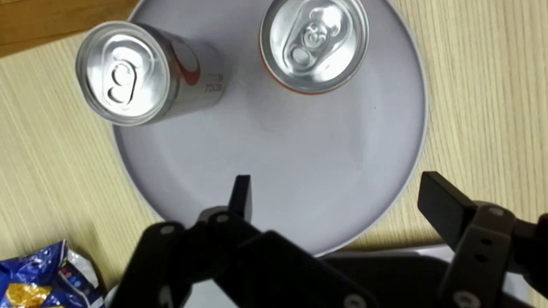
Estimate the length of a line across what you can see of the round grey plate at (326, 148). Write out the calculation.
Physical span ≈ 26.6 cm
Edge pixels: (114, 127), (425, 127)
Span in pixels = 425 − 114 = 311 px
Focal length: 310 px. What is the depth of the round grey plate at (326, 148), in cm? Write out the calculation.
Distance = focal length × physical span / span in pixels = 310 × 26.6 / 311 = 26.5 cm
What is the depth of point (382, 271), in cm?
8.7
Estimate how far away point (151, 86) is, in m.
0.168
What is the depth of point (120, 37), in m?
0.164
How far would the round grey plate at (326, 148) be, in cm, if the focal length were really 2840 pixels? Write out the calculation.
Distance = focal length × physical span / span in pixels = 2840 × 26.6 / 311 = 242.9 cm
